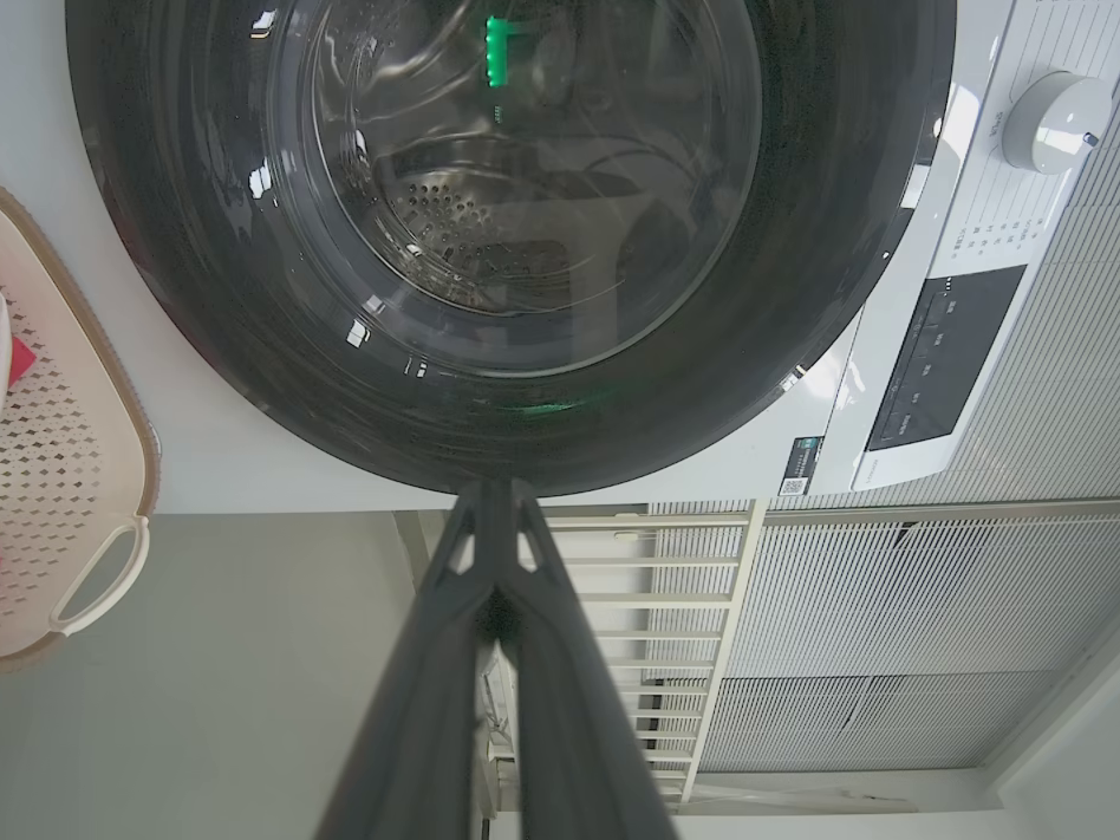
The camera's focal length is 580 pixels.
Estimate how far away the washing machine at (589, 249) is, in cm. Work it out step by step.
Actual size: about 63.6 cm
Edges: (127, 249), (1043, 249)
Size in pixels = 1043 - 127 = 916 px
Depth = focal length * actual size / size in pixels = 580 * 63.6 / 916 = 40.3 cm
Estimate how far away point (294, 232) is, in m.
0.411
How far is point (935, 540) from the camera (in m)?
1.875
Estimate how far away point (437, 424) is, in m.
0.457
